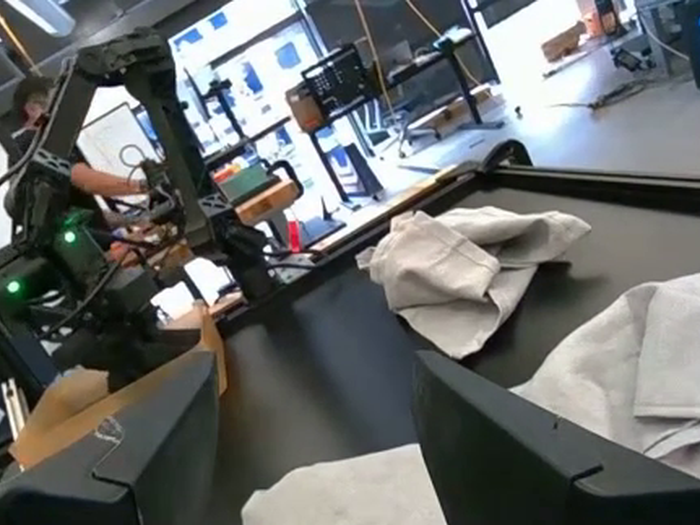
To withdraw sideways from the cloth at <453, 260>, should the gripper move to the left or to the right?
Left
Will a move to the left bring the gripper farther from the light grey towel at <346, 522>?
Yes
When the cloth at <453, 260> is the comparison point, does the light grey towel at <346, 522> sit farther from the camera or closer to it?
Closer
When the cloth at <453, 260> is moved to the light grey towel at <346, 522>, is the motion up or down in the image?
Down
